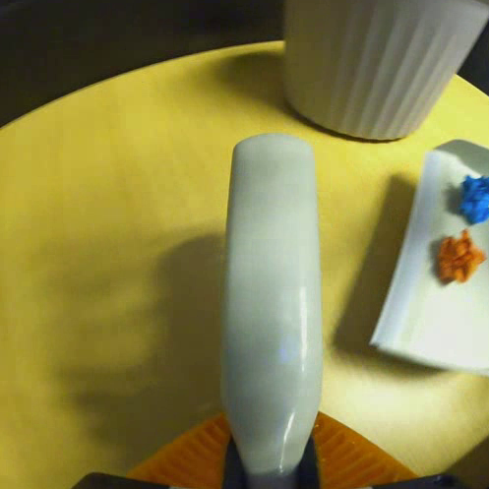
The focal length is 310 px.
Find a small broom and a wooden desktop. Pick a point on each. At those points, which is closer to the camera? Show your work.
Small broom: pixel (273, 282), depth ≈ 10.0 cm
Wooden desktop: pixel (61, 302), depth ≈ 21.3 cm
Depths: 10.0 < 21.3
Closer: small broom
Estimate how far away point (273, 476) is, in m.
0.084
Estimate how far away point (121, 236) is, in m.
0.237
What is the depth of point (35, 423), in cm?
17.5
